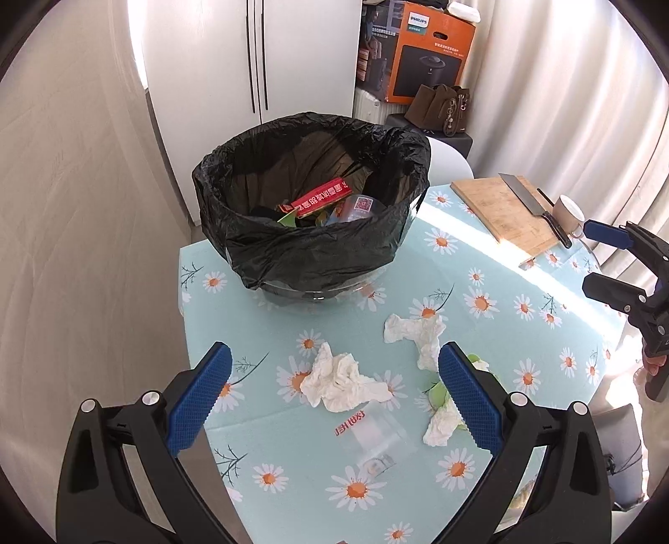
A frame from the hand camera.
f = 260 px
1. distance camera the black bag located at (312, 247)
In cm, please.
Estimated at 19.5 cm.
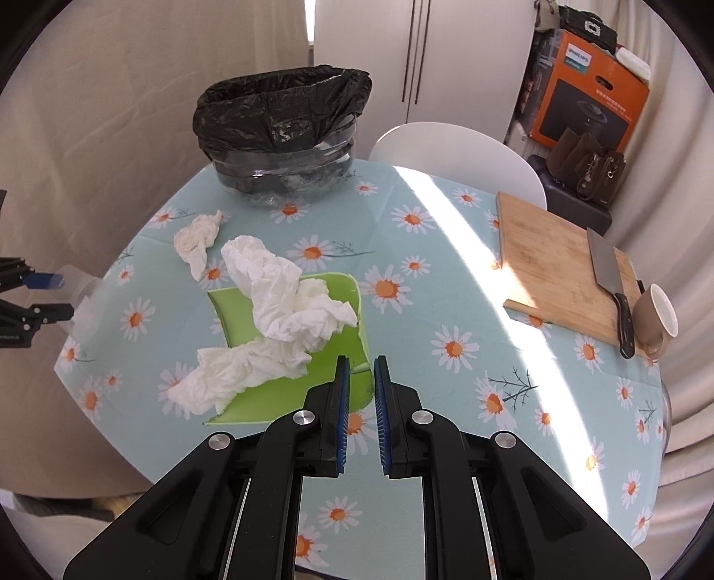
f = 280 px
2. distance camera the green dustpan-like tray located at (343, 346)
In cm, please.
Estimated at 12.4 cm.
